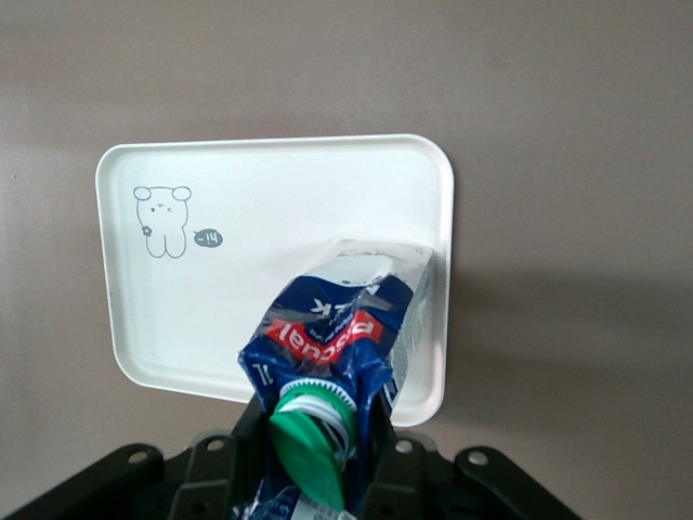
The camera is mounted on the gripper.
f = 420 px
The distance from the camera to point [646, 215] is 26.4 cm.
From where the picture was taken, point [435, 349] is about 30.9 cm away.
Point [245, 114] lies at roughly 32.6 cm from the camera.
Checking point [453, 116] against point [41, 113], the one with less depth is point [453, 116].
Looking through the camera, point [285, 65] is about 31.1 cm away.
